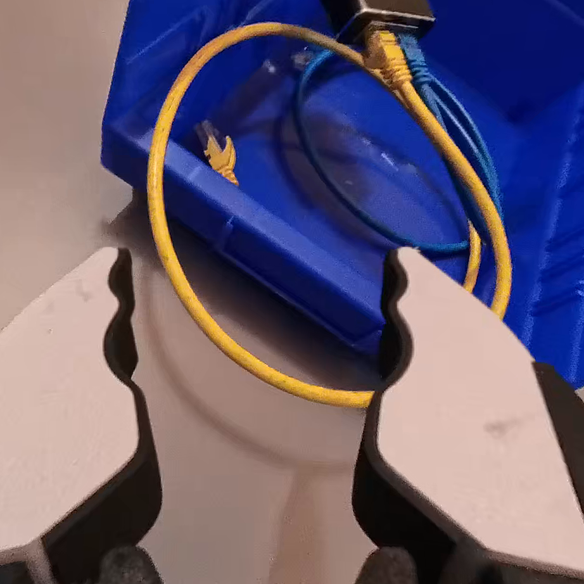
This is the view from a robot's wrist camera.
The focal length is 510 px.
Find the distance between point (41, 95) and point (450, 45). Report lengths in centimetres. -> About 29.9 centimetres apart.
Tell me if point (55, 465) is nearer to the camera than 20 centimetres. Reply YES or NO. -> YES.
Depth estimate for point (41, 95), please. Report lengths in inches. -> Depth: 9.9 inches.
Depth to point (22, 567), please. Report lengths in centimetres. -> Around 5.9 centimetres.
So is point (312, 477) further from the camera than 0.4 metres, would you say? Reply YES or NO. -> NO.
